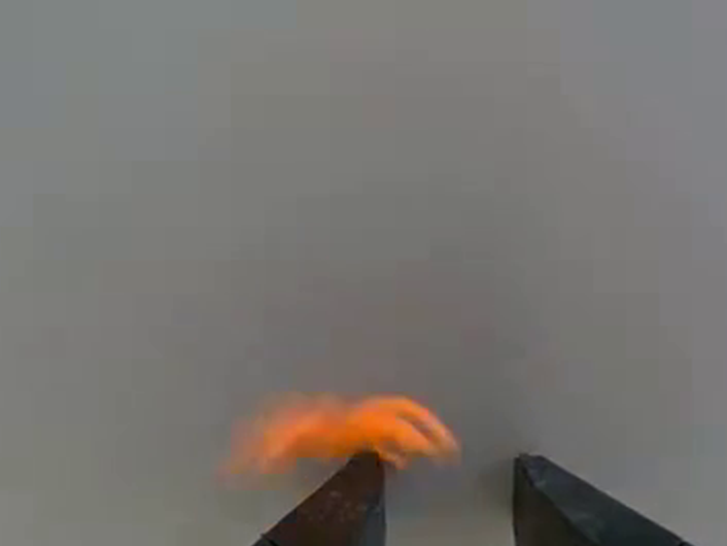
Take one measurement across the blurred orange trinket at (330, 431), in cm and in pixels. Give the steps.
Actual size ≈ 3.7 cm
Endpoints: (238, 435), (448, 428)
Size in the image = √((448 - 238)² + (435 - 428)²) = 210 px
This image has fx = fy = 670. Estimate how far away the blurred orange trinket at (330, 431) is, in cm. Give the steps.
Distance = focal length · actual size / size in the image = 670 · 3.7 / 210 = 11.8 cm
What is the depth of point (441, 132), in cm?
10.4
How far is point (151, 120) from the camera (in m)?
0.106
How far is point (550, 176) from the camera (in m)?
0.105
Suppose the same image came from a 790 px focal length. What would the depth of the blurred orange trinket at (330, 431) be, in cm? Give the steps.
Distance = focal length · actual size / size in the image = 790 · 3.7 / 210 = 13.9 cm
